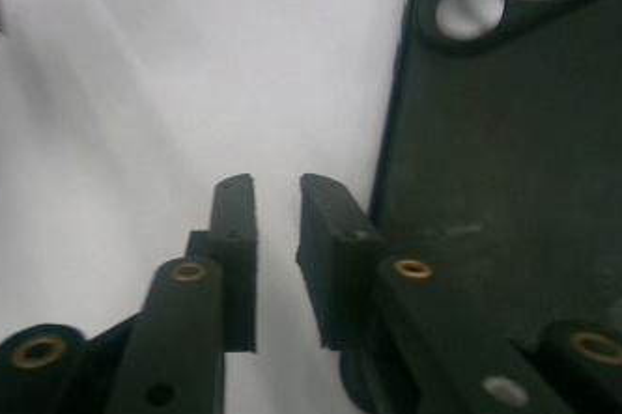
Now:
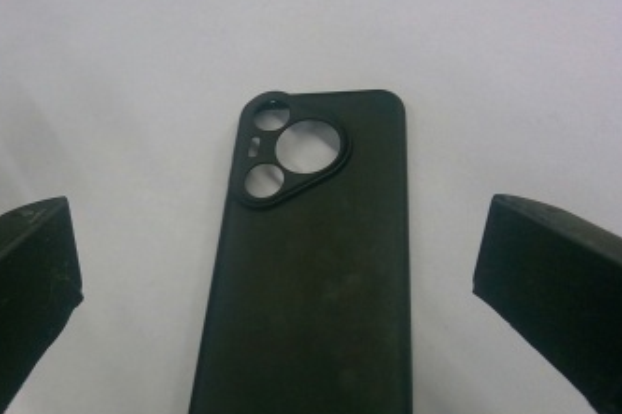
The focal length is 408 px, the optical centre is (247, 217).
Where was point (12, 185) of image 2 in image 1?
[114, 46]
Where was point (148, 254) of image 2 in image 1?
[286, 124]
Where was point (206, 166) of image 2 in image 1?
[367, 8]
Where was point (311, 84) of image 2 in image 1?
out of view
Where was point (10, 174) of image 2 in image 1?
[112, 34]
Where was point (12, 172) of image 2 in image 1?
[114, 31]
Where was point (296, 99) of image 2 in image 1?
out of view
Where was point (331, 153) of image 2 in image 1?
out of view
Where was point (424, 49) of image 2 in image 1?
out of view
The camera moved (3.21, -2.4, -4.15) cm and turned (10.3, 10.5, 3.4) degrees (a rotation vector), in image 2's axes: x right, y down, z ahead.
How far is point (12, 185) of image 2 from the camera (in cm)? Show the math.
Same point in image 1: (114, 46)
Lens distortion: small
With the camera's turn undone = (114, 46) rotated by (-10.3, -10.5, -3.4) degrees = (27, 127)
Shift in y = 127 − 185 = -58 px
Pixels from centre = 127 − 217 = -90 px
Depth = (focal length × move down − pixels from centre × move ahead) ÷ shift = (408 × (-2.4) − (-90) × (-4.15)) ÷ (-58) = (-979.2 − 373.5) ÷ (-58) = -1352.7 ÷ (-58) = 23.3 cm
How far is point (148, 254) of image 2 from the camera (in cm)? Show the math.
Same point in image 1: (286, 124)
Lens distortion: small
With the camera's turn undone = (286, 124) rotated by (-10.3, -10.5, -3.4) degrees = (208, 199)
Shift in x = 208 − 148 = 60 px
Pixels from centre = 208 − 247 = -39 px
Depth = (focal length × move right − pixels from centre × move ahead) ÷ shift = (408 × 3.21 − (-39) × (-4.15)) ÷ 60 = (1309.68 − 161.85) ÷ 60 = 1147.83 ÷ 60 = 19.1 cm
